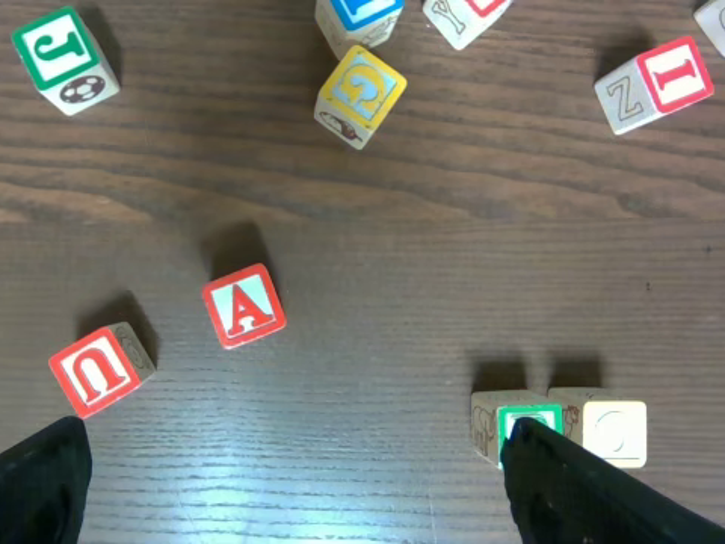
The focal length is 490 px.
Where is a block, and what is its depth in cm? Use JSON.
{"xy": [56, 46], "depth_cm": 21.3}
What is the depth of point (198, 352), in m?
0.24
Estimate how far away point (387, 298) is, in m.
0.25
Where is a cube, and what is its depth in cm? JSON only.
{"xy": [660, 82], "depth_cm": 22.4}
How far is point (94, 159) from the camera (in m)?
0.24
